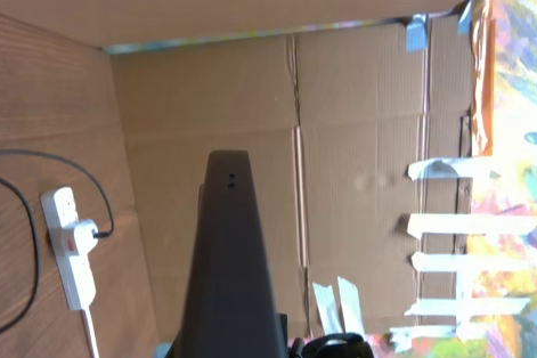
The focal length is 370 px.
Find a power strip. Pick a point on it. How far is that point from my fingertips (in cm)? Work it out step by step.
Where the fingertips would meet: pixel (226, 337), depth: about 9.5 cm
Power strip: pixel (71, 232), depth: about 56.9 cm
Forward = object depth - fingertip depth = 56.9 - 9.5 = 47.4 cm
Right of the fingertips: about -24.4 cm
Down from the fingertips: about 0.6 cm
Total distance = sqrt(forward^2 + right^2 + down^2) = sqrt(47.4^2 + (-24.4)^2 + 0.6^2) = 53.3 cm
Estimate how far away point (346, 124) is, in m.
0.884
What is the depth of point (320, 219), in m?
0.947
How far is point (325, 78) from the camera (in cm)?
86.1
